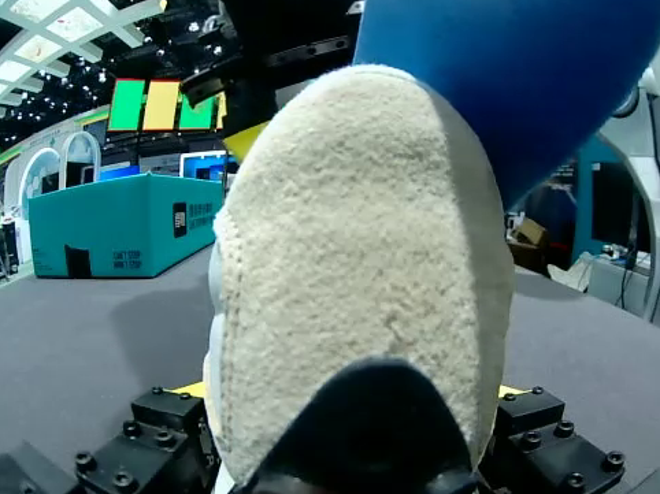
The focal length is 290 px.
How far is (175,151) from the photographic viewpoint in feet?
16.139

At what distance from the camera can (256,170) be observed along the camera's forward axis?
55mm

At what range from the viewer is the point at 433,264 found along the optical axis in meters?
0.048

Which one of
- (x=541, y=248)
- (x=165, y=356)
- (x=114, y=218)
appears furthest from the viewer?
(x=541, y=248)

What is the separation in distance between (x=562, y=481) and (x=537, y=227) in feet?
14.626

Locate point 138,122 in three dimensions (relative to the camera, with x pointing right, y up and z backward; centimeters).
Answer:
(-389.7, 258.1, -452.3)

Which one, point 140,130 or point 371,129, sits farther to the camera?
point 140,130

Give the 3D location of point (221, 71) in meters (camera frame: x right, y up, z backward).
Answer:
(-0.062, 0.097, -0.131)

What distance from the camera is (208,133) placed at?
5.029 metres

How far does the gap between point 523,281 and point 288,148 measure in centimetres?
44.2

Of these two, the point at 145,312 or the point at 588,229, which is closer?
the point at 145,312

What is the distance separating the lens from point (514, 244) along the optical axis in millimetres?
3320

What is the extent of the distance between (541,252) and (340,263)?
417.4cm

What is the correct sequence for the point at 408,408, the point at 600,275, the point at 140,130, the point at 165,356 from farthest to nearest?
the point at 140,130 → the point at 600,275 → the point at 165,356 → the point at 408,408

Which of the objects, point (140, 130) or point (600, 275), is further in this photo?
point (140, 130)

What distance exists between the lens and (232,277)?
2.05 inches

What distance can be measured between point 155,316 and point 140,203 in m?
0.181

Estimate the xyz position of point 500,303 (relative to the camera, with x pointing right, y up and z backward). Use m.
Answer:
(0.034, -0.011, -0.050)

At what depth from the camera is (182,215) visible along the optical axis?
44.5 centimetres

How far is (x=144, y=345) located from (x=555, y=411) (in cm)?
23.9

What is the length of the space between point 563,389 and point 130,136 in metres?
6.578

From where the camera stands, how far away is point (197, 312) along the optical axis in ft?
0.797

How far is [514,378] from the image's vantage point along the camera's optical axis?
14.0cm
